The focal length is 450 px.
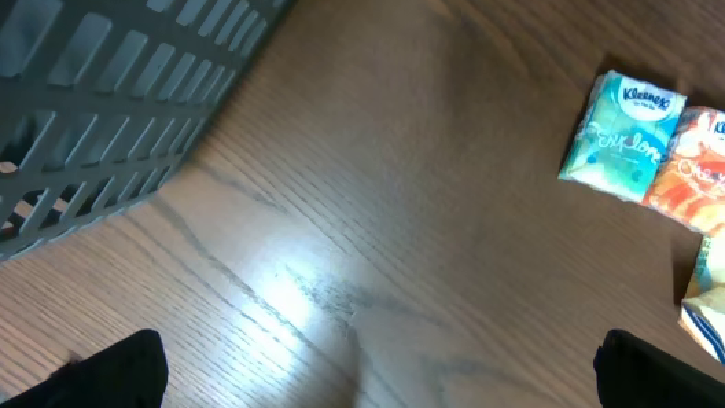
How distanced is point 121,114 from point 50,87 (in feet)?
0.173

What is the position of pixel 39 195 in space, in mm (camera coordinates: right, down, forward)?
(-136, -4, 190)

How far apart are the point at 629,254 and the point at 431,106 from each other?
18.0 centimetres

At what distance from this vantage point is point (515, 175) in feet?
1.036

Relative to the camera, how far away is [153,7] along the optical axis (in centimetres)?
16.9

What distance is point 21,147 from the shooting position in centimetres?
15.6

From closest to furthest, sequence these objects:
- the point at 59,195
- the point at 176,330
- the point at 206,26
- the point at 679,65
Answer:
the point at 59,195, the point at 206,26, the point at 679,65, the point at 176,330

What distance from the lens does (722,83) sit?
297 mm

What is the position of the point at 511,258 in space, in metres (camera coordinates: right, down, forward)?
(0.109, 0.040, 0.323)

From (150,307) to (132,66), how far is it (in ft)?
0.738

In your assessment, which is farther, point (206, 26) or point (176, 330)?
point (176, 330)

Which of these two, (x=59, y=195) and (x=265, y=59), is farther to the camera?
(x=265, y=59)

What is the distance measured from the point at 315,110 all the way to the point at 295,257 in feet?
0.357

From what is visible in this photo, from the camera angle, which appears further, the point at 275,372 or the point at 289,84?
the point at 275,372

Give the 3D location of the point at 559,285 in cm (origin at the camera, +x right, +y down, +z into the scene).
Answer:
(14.5, 6.0, 32.3)

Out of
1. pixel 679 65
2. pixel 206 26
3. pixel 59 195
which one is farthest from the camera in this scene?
pixel 679 65

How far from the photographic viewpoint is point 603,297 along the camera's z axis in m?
0.322

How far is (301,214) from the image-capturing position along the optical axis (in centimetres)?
33.0

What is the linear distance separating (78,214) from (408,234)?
8.00 inches

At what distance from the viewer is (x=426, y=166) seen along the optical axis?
319 millimetres

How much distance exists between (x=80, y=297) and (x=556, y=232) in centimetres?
36.5

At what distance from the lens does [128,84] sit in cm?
19.0

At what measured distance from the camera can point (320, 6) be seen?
31.1 cm
